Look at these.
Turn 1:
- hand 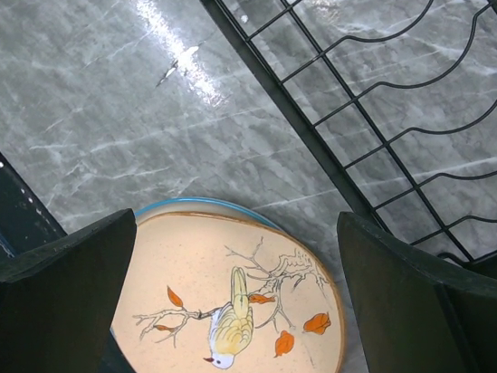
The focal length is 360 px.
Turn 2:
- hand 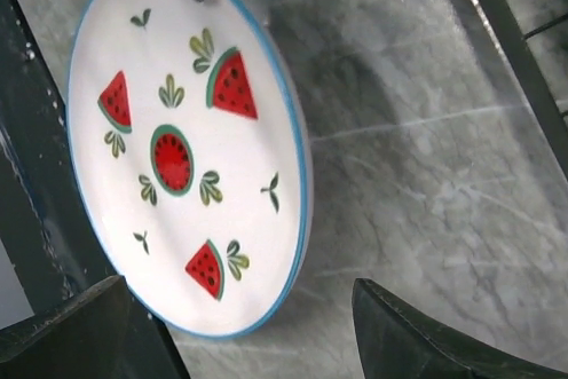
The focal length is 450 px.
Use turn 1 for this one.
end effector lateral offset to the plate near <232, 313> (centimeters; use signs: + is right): -0.7
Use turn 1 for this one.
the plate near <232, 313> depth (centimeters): 29.9
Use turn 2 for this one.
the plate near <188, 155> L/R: left
